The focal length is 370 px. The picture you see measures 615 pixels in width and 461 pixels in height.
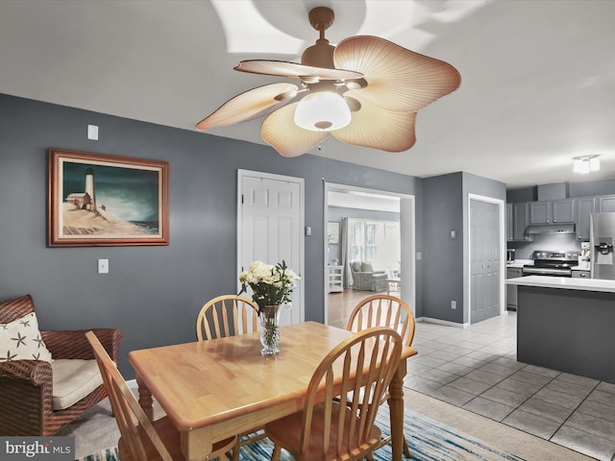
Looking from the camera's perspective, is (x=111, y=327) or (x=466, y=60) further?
(x=111, y=327)

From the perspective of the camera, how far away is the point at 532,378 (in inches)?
141

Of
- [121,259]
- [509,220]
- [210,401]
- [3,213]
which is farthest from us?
[509,220]

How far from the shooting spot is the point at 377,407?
1.62 m

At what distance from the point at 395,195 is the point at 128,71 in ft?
14.3

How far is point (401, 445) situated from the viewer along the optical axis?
1.91 metres

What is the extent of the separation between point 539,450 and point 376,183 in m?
3.84

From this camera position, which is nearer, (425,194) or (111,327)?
(111,327)

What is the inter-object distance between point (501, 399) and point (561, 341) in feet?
4.06

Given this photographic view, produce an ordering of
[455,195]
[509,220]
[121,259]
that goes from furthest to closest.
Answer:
[509,220] > [455,195] > [121,259]

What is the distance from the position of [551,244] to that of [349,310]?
13.8ft

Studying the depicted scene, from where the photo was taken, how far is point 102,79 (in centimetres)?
251

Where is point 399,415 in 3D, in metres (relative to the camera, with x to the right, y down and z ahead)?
(0.49, 0.98, 1.95)

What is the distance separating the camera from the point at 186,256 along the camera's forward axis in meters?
3.59

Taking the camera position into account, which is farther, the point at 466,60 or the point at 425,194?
the point at 425,194

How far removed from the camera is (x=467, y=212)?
5.89m

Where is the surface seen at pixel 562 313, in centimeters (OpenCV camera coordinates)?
(264, 86, 380)

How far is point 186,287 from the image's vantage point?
3576 millimetres

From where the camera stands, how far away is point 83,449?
2334mm

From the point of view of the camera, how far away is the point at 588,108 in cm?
302

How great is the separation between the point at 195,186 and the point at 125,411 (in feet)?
8.60

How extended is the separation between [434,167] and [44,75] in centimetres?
471

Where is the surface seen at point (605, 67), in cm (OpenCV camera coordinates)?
(189, -103, 232)
